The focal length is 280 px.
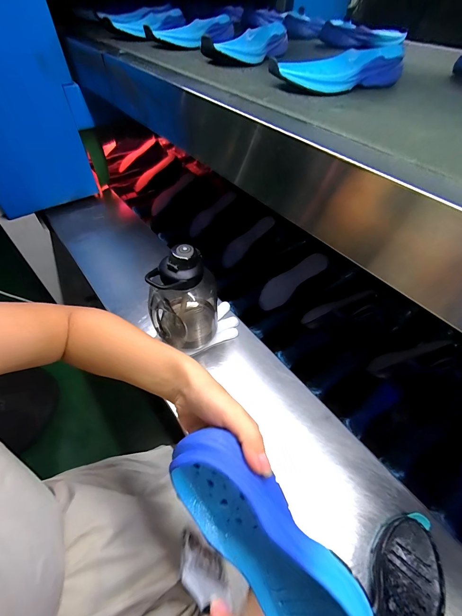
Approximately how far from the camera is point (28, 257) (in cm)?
84.4

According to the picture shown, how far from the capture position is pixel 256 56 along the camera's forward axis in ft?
1.771

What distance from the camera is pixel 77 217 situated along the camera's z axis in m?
0.834

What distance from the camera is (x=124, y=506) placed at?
357 millimetres

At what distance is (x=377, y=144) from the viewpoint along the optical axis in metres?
0.325

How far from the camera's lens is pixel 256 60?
53.8 centimetres

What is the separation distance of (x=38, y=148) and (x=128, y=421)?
3.181 feet

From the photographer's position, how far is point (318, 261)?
0.703 meters

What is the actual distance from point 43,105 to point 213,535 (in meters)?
0.991

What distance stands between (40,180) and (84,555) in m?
1.151

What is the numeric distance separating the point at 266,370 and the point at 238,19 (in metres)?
1.025

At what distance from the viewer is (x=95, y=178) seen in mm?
923

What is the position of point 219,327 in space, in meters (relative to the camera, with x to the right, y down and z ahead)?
(-0.026, 0.043, 0.619)

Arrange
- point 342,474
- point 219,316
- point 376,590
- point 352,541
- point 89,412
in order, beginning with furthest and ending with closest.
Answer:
point 89,412 > point 219,316 > point 342,474 > point 352,541 > point 376,590

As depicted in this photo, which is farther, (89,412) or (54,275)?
(89,412)

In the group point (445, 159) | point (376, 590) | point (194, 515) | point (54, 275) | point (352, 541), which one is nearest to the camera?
point (194, 515)

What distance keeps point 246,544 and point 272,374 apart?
1.111ft

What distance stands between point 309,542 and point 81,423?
3.334 ft

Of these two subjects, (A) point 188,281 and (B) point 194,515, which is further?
(A) point 188,281

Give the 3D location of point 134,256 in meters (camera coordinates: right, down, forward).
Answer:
(-0.267, -0.143, 0.770)

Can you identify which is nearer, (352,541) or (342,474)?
(352,541)

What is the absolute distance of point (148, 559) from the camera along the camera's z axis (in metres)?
0.322

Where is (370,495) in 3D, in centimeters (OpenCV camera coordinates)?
(22.1, 29.6, 43.9)
